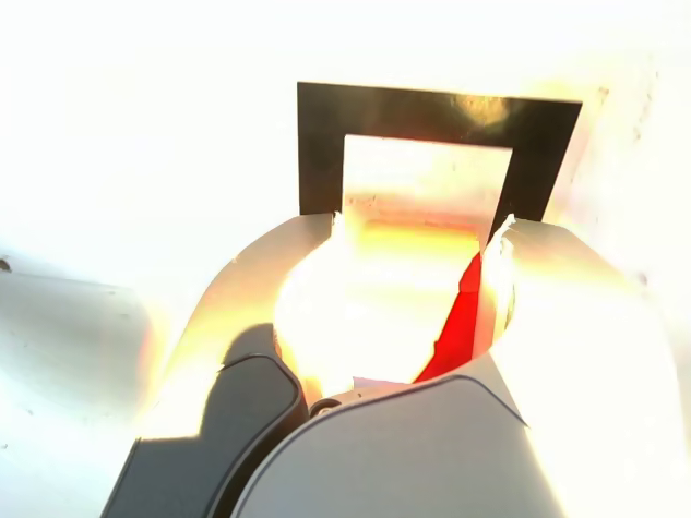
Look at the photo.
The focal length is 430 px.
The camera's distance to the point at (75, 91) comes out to 163 millimetres.
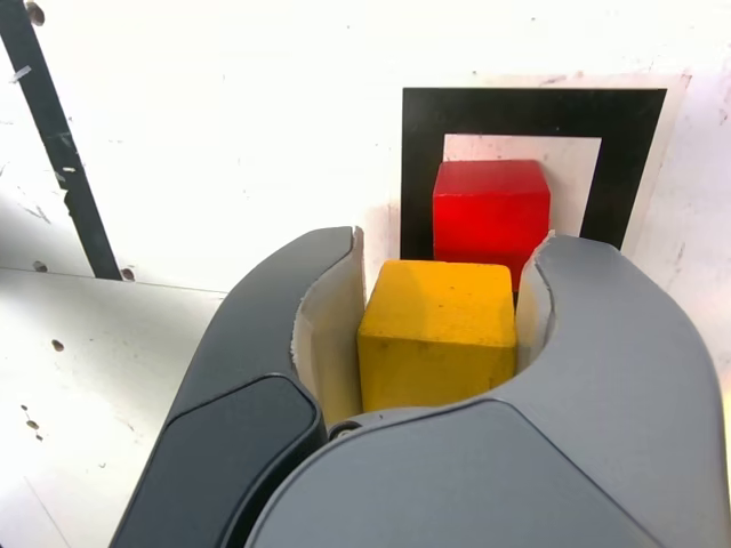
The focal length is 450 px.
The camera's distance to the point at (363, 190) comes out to 207 millimetres.
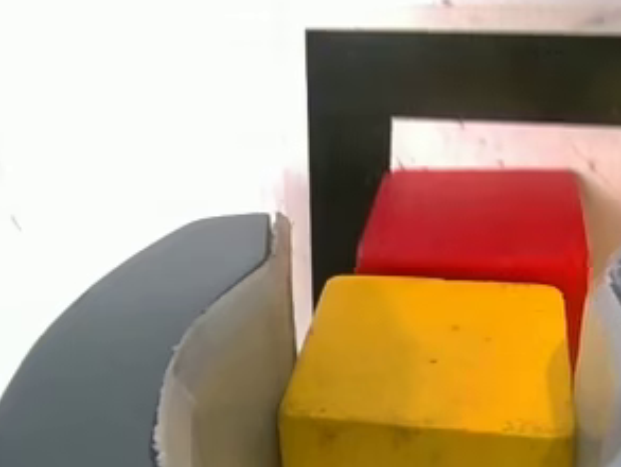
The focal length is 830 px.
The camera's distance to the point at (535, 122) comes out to 172 millimetres.
